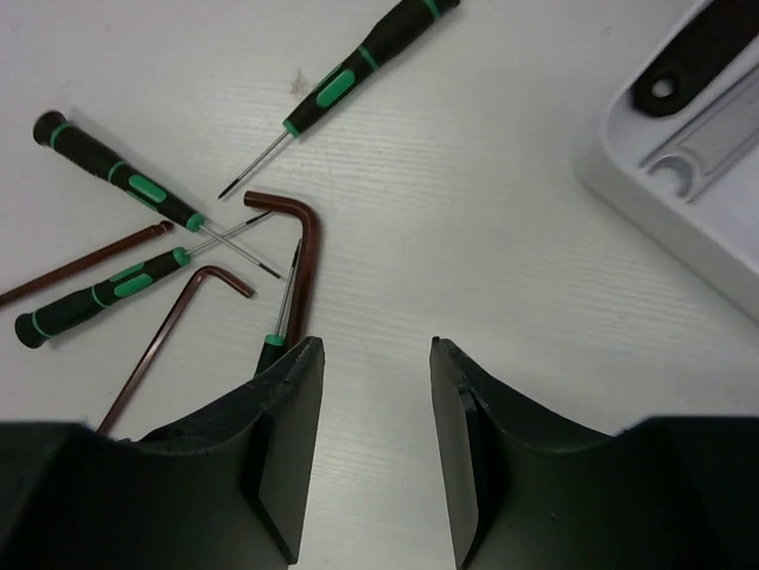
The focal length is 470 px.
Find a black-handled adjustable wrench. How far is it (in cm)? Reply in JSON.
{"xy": [682, 65], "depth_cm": 19.5}
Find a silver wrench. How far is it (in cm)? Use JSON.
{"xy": [712, 131], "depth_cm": 19.4}
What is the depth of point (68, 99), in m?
0.244
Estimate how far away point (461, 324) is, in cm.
22.0
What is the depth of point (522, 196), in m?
0.213
